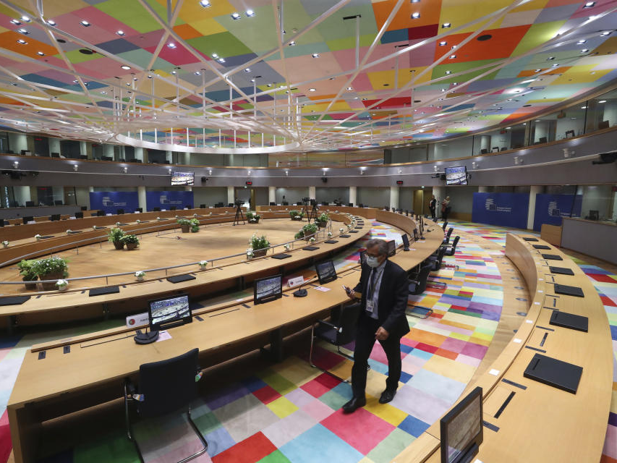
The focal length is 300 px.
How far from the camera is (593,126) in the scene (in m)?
10.9

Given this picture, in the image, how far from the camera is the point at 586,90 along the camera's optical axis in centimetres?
1126

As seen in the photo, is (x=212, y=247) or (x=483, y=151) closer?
(x=212, y=247)

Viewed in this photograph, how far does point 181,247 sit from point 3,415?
29.1 feet

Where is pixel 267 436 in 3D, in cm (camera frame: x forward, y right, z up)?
(275, -39, -191)

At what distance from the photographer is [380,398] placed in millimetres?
3241

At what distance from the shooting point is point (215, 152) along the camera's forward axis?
19.6 m

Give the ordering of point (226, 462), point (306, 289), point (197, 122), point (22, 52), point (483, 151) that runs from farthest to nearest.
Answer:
point (483, 151)
point (197, 122)
point (22, 52)
point (306, 289)
point (226, 462)

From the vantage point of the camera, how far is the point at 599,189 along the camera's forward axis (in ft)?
34.5

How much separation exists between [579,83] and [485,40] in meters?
5.82

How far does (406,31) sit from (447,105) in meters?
6.71

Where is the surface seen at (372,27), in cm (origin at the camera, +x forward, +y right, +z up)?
(643, 134, 437)

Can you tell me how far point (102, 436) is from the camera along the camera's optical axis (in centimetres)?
270

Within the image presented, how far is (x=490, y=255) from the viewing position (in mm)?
10425

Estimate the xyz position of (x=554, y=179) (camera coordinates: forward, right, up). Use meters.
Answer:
(13.29, 10.47, 2.21)

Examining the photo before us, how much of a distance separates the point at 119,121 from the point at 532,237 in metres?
13.9

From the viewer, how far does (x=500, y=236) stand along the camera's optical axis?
46.8 ft

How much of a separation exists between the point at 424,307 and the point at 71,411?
18.3ft

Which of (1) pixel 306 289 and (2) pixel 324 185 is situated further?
(2) pixel 324 185

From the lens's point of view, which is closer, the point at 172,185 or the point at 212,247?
the point at 212,247

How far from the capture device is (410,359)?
13.5ft

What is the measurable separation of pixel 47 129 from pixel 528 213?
24.7 m

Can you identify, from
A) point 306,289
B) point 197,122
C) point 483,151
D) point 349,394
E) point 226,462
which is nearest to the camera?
point 226,462
